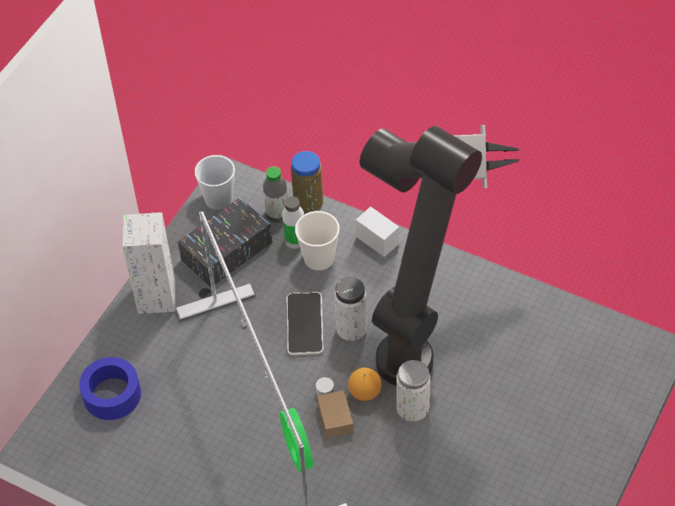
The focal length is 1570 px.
The cup at (216, 180) sits 3.33 m from the camera.
The point at (639, 94) is at a depth of 4.43 m.
In the comparison between the point at (586, 133) and the box at (232, 239), the closer to the camera is the box at (232, 239).
